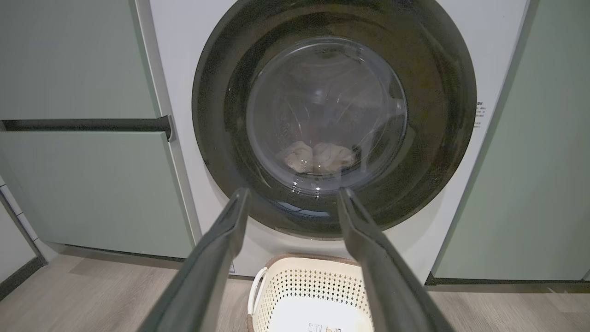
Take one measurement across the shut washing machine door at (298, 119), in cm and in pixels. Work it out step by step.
True span ~ 45.2 cm
Opposite edges: (193, 119), (474, 119)
Apparent span = 474 - 193 = 281 px
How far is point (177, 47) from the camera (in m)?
0.373
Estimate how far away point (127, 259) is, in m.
0.756
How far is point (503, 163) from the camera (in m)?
0.404
